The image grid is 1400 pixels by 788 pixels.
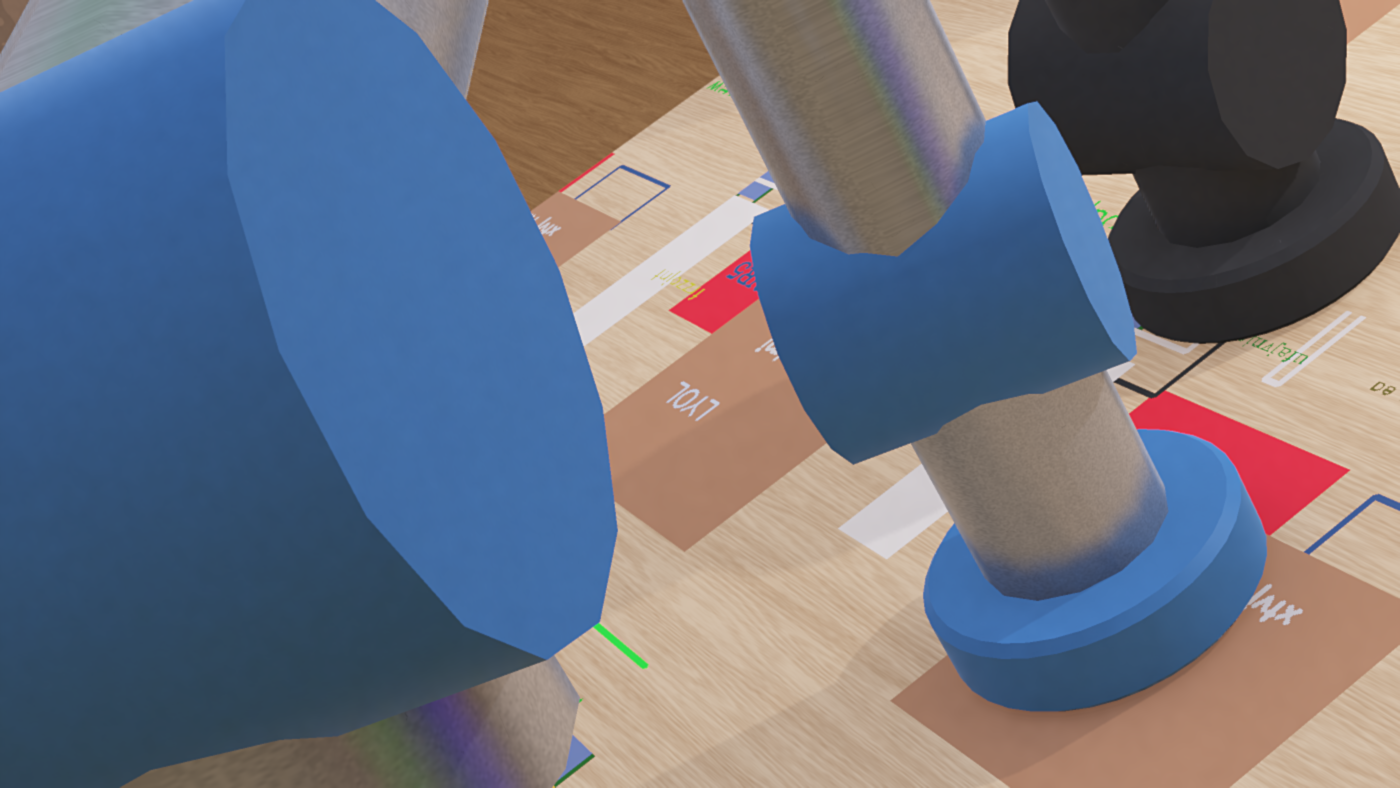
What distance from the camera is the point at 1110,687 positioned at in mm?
938

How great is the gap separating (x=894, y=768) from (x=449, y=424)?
66.6 cm

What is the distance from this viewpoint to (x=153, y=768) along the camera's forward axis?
34.1 cm

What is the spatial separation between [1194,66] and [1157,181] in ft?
0.261

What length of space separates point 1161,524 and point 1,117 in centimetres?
68.2

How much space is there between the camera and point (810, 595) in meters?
1.100

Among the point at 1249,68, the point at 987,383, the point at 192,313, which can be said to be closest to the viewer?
the point at 192,313

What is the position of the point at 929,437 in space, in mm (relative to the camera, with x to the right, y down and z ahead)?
(83, 16, 930)

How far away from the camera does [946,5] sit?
60.90 inches

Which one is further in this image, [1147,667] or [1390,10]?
[1390,10]

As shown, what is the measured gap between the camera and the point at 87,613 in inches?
12.38

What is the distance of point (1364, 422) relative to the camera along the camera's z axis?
1.011 meters

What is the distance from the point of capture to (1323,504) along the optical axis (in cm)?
98.1

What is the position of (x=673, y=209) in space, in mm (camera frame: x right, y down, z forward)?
(-15, -107, 1496)

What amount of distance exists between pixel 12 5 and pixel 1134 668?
4.869 metres

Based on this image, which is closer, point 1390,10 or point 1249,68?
point 1249,68

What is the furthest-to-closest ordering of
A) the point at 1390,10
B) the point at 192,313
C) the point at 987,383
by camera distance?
1. the point at 1390,10
2. the point at 987,383
3. the point at 192,313

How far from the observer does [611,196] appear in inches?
61.26

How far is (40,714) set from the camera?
1.071 ft

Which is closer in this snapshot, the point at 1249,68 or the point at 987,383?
the point at 987,383

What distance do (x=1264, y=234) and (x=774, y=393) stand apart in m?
0.272

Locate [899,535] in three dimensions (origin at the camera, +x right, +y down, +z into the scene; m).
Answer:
(0.085, 0.061, 1.104)

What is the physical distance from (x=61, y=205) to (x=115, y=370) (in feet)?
0.076
